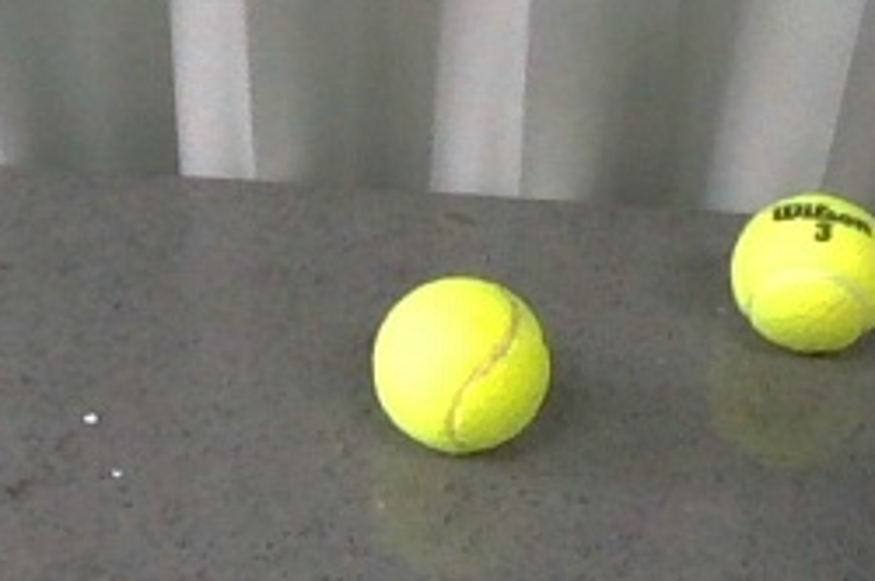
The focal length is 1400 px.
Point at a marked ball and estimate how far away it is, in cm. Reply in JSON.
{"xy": [813, 257], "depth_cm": 58.6}
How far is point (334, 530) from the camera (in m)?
0.497
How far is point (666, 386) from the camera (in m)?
0.582
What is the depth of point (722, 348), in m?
0.611
